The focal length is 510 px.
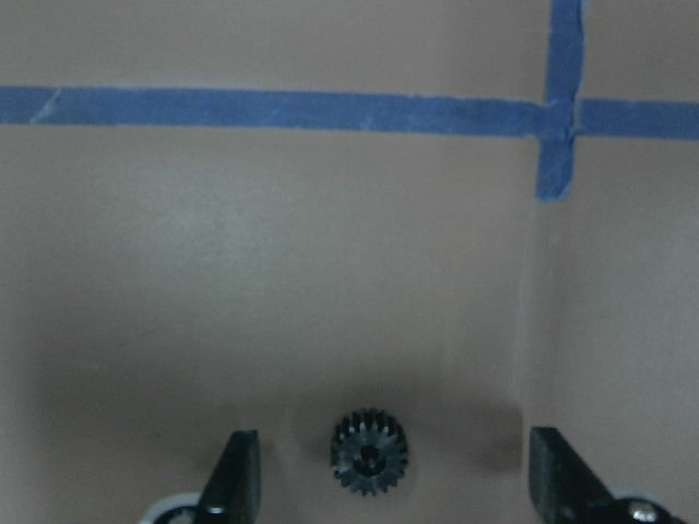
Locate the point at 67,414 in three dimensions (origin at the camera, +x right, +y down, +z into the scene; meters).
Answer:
(-0.084, 0.045, 0.147)

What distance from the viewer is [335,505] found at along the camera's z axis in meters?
0.151

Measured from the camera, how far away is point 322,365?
0.477ft

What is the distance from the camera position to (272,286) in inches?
5.60

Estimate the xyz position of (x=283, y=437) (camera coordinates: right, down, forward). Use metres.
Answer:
(-0.021, 0.052, 0.148)

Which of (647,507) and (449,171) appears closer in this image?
(647,507)

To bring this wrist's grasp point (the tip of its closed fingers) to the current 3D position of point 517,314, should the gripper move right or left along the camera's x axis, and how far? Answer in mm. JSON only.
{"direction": "right", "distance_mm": 34}

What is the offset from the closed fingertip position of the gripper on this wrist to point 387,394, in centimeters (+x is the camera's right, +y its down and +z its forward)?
(-0.2, -2.0, -1.4)

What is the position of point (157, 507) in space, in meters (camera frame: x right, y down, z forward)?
(-0.058, 0.073, 0.149)

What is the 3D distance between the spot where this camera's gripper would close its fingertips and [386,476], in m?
0.017

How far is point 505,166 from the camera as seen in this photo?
138 millimetres

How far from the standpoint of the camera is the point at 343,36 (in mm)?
133

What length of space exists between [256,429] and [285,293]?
42 mm

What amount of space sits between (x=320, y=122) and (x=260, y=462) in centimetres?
9.9

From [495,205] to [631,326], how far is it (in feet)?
0.174

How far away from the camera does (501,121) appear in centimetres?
13.6

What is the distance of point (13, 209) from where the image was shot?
0.457ft

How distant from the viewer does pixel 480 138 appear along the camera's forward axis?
13.7cm

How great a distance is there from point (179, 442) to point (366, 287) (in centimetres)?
7.2

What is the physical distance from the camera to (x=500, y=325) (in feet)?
0.472

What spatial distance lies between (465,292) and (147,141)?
0.317ft
